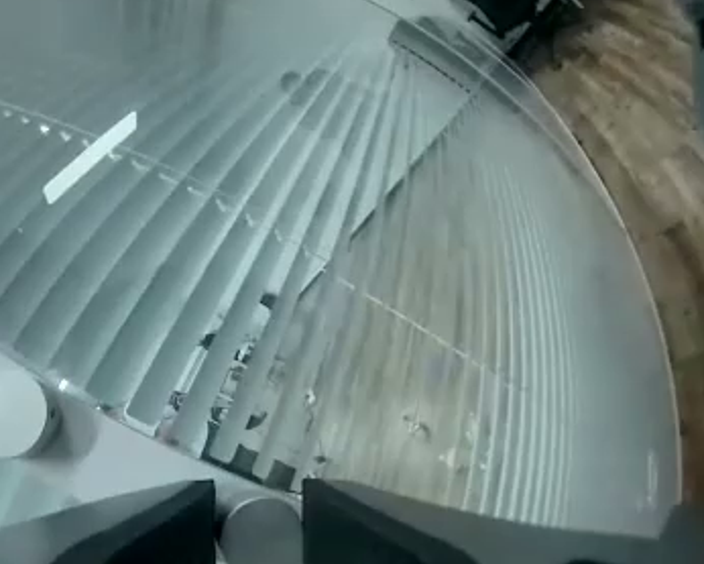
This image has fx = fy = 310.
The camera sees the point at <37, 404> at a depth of 6.2 centimeters.
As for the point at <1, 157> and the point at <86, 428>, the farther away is the point at <1, 157>.
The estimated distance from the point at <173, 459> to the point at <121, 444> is 2.1 centimeters.
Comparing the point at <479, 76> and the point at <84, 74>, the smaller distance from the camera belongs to the point at <84, 74>.
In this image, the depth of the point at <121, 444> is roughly 8.0 centimeters.
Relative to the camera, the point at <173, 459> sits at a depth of 8.8 centimeters.
